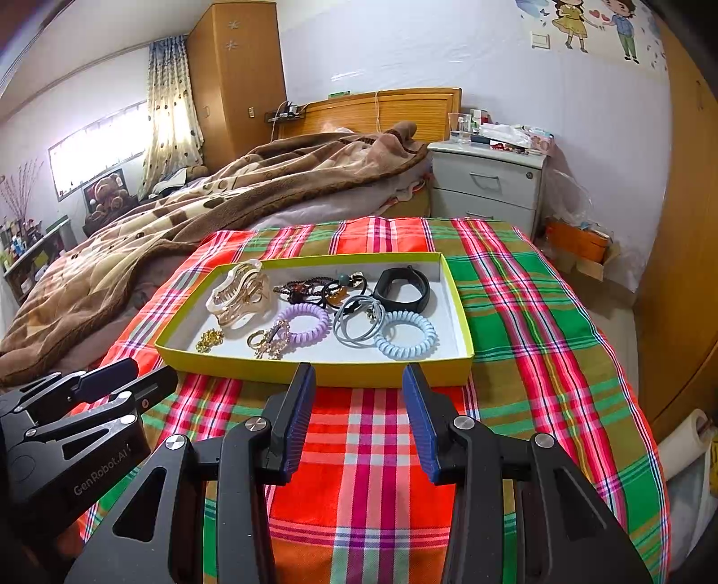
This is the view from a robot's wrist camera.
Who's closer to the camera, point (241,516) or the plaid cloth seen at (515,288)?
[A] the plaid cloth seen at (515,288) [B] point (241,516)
[B] point (241,516)
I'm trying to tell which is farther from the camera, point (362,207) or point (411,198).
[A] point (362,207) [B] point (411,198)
[B] point (411,198)
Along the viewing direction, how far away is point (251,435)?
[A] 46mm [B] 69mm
[B] 69mm
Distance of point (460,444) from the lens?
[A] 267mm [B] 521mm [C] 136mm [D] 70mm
[D] 70mm
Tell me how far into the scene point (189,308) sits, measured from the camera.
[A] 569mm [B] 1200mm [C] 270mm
[C] 270mm
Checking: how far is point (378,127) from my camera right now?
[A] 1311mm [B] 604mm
[A] 1311mm
